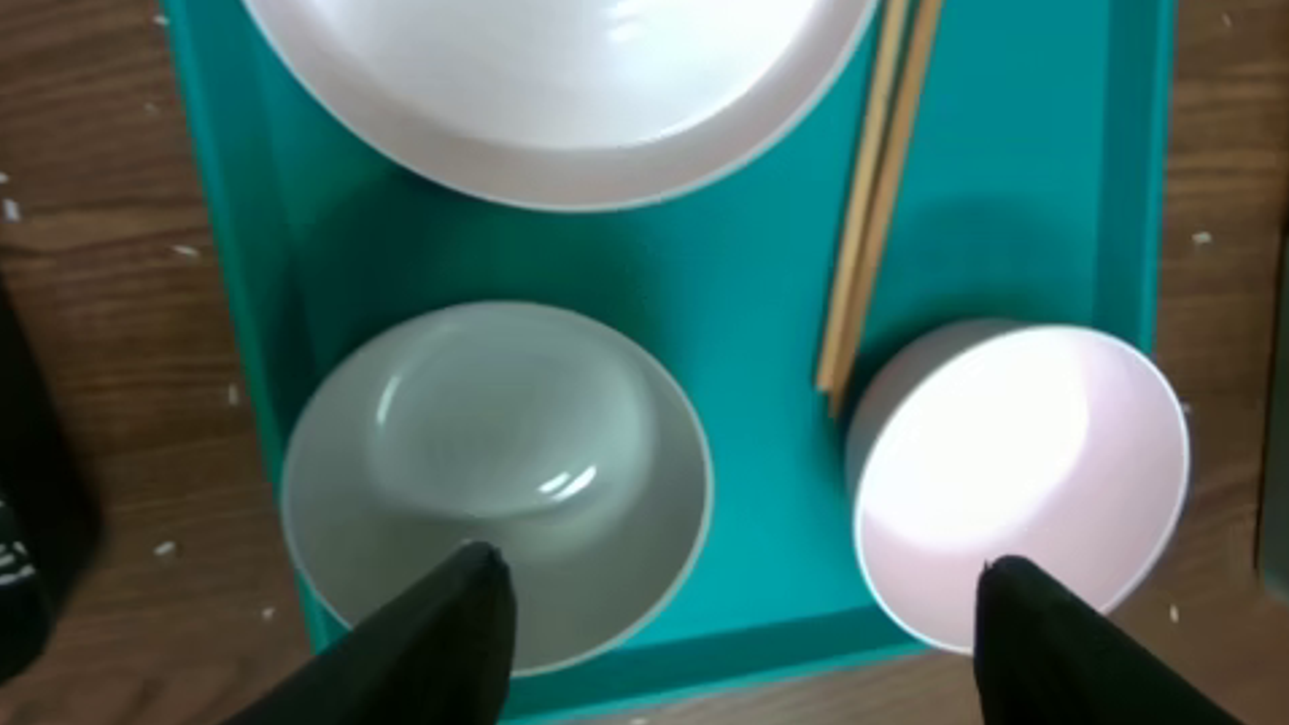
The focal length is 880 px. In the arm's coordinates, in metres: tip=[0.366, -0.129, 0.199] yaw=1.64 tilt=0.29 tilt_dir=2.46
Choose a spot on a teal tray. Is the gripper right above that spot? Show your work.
Teal tray: at (1026, 235)
Where the gripper would land: (622, 236)
Offset right in the picture: about 0.144 m
Offset up in the picture: about -0.004 m
Picture right, in the arm's axes = (cos(yaw), sin(yaw)) = (cos(1.64), sin(1.64)) = (-0.069, 0.998)
Picture up, in the arm's axes = (-sin(yaw), cos(yaw)) = (-0.998, -0.069)
Move = offset right * picture right + offset up * picture up = 0.144 * (-0.069, 0.998) + (-0.004) * (-0.998, -0.069) = (-0.006, 0.144) m
New position = tip + move = (0.366, -0.129) + (-0.006, 0.144) = (0.360, 0.015) m
Distance to move = sqrt((-0.006)^2 + 0.144^2) = 0.144 m
Lined up (within 0.02 m)? 0.144 >= 0.02, so no
